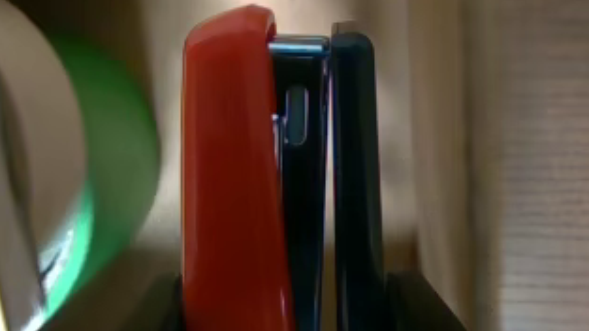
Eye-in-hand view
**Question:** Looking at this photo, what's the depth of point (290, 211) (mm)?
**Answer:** Approx. 80 millimeters.

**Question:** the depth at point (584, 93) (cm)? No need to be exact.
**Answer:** Approx. 18 centimeters.

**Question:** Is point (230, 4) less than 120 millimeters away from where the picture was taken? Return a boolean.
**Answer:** False

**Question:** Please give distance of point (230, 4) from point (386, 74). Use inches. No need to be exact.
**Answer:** Approx. 2 inches.

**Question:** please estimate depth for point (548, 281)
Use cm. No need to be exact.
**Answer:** Approx. 20 centimeters.

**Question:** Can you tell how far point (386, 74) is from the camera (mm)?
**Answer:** Approx. 185 millimeters.

